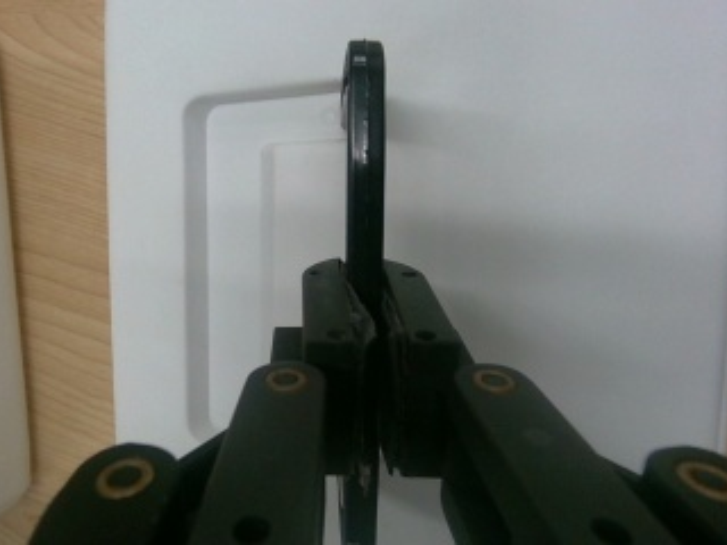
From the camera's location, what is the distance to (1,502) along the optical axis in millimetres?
202

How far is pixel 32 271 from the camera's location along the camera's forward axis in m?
0.210

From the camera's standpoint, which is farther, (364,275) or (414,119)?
(414,119)

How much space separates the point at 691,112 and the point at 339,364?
0.419ft

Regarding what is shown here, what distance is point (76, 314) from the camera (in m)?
0.205

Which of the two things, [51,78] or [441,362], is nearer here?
[441,362]

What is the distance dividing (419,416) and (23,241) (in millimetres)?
212

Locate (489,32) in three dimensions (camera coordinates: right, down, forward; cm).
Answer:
(3.8, -7.3, 15.5)

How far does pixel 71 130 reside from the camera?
0.648 feet

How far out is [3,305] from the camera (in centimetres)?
20.2

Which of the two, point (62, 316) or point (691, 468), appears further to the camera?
point (62, 316)

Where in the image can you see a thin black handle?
[360, 160]

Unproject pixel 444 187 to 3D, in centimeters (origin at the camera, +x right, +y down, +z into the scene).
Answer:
(2.5, -2.7, 16.2)

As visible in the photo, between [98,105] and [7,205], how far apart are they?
63mm

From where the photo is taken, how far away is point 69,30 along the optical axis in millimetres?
194

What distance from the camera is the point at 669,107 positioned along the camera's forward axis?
0.473 ft

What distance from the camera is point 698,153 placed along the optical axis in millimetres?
143
